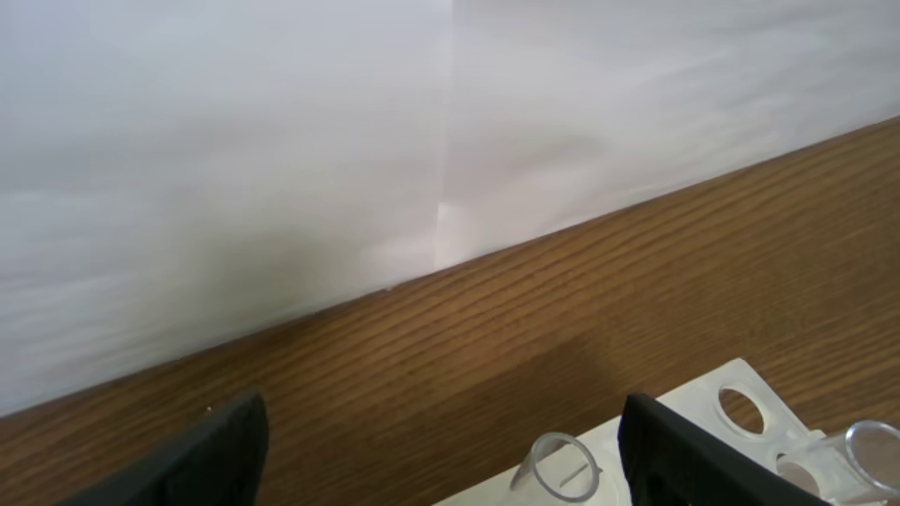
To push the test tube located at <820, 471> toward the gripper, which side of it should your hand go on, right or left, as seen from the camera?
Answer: right
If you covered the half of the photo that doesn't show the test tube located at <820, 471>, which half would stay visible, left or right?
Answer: right
